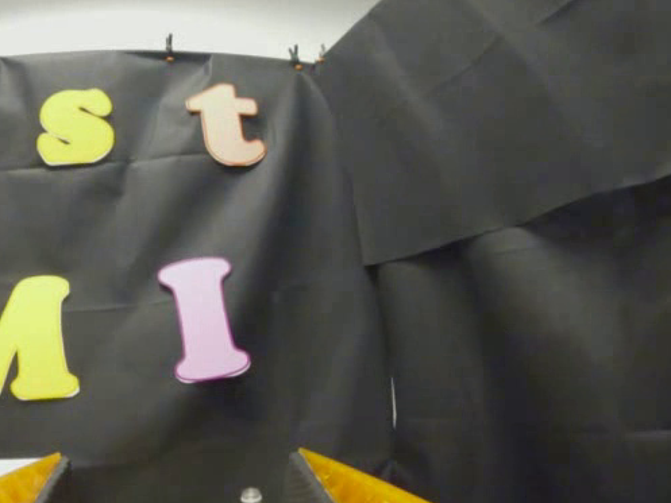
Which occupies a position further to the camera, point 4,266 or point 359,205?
point 359,205

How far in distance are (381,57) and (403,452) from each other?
3.890 ft

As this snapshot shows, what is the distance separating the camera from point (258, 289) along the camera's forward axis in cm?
100.7

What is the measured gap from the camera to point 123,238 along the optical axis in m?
0.892

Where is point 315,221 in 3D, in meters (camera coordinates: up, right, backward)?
(0.088, -0.051, -1.143)

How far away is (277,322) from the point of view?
102.6 cm

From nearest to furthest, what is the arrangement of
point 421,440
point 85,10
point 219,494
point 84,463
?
point 84,463
point 219,494
point 421,440
point 85,10

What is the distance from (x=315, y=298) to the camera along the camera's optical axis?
107.7 cm

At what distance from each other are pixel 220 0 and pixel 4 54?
0.875 meters

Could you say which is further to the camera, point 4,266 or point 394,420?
point 394,420

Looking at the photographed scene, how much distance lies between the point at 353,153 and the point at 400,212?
272 mm

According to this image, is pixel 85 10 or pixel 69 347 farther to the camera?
pixel 85 10

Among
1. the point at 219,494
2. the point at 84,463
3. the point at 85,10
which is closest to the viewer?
the point at 84,463

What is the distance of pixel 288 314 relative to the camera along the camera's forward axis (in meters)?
1.042

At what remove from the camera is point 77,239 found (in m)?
0.843

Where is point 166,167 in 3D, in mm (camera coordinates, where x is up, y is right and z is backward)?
(242, -402, -986)

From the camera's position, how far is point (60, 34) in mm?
1020

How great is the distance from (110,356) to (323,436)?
0.561 metres

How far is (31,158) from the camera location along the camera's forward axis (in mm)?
834

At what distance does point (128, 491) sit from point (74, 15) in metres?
1.659

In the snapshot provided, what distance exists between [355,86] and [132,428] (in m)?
1.183

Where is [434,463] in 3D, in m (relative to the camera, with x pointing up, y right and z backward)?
(-0.555, 0.290, -0.932)

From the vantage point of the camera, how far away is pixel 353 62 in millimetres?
1219
